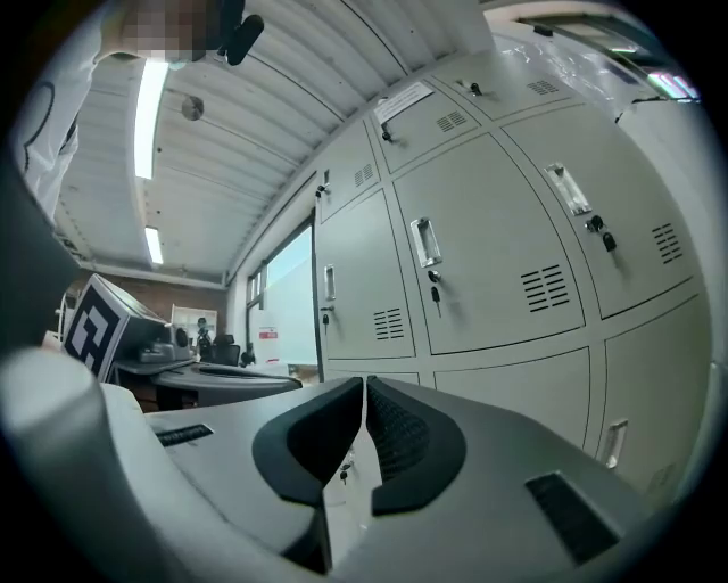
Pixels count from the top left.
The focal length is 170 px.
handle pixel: (423, 243)
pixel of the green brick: Not in this picture.
